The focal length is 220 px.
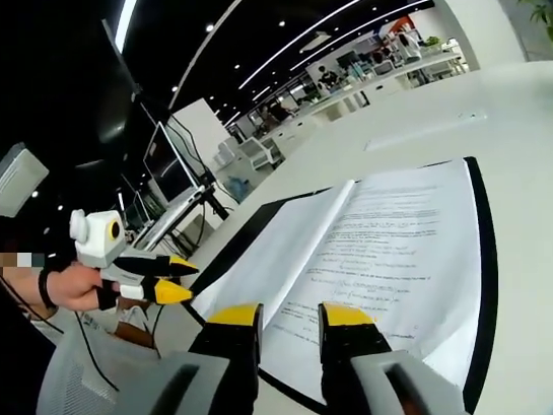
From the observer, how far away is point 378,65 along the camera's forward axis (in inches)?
116.83

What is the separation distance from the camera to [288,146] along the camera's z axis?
2965 mm

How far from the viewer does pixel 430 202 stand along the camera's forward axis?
19.0 centimetres

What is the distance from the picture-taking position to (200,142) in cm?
428.2

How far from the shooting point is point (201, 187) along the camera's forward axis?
1.993 ft

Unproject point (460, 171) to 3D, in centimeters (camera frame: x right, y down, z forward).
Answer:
(22.6, -4.6, 19.0)

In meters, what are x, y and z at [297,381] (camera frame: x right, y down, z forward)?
(0.015, 0.133, 0.124)

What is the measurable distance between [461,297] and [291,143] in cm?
296.1

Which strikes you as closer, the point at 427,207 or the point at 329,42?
the point at 427,207

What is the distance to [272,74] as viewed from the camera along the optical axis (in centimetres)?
516.2

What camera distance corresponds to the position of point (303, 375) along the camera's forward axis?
4.91 inches

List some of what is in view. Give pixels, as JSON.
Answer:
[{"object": "folder", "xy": [482, 259]}]

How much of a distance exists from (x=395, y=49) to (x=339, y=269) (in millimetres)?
4962

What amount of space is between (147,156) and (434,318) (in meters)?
0.909

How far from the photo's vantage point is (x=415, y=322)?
108 mm

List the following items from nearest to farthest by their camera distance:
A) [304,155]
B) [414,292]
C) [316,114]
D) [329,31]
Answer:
[414,292] < [304,155] < [316,114] < [329,31]

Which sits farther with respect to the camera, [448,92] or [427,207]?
[448,92]

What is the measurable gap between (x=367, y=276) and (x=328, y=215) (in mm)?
138
